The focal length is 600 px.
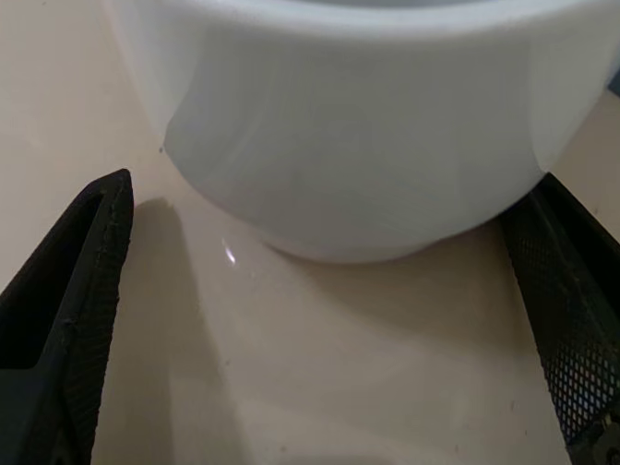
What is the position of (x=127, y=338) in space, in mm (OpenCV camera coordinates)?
(-32, 18, 103)

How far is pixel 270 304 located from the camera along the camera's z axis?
0.102 meters

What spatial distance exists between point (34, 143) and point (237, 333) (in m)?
0.056

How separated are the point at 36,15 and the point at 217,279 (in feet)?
0.244

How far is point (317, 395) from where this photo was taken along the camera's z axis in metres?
0.097

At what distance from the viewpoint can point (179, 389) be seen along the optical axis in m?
0.099

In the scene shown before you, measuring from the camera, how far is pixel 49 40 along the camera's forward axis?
12.4 cm

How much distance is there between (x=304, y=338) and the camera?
0.100 meters

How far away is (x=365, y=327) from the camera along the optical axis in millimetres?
101

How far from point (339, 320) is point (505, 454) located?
32 millimetres

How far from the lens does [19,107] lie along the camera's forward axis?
0.387 feet

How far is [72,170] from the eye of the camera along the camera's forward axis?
11.4 cm

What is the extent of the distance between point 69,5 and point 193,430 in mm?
94

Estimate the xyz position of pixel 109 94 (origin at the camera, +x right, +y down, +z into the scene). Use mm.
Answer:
(-41, -28, 120)

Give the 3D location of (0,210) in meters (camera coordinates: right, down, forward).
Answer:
(-0.059, -0.004, 0.109)

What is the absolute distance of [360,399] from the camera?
0.097m
